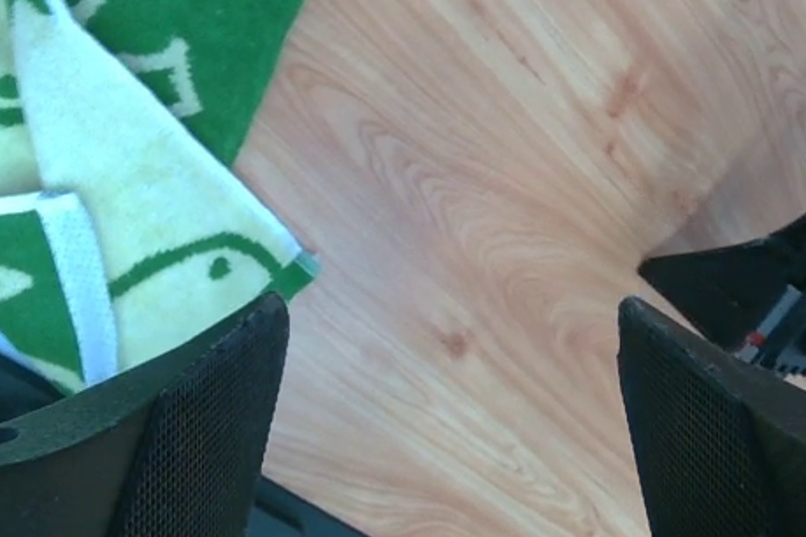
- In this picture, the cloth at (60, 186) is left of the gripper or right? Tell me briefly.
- Compared with the jaws, the cloth at (60, 186) is off to the left.
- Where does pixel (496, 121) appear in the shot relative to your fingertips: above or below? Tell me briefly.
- In the shot, pixel (496, 121) is above the fingertips.
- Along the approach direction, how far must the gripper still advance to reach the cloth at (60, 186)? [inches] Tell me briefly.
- The axial distance from the jaws to the cloth at (60, 186) is 4.3 in.
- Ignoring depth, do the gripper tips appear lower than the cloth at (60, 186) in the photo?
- Yes.
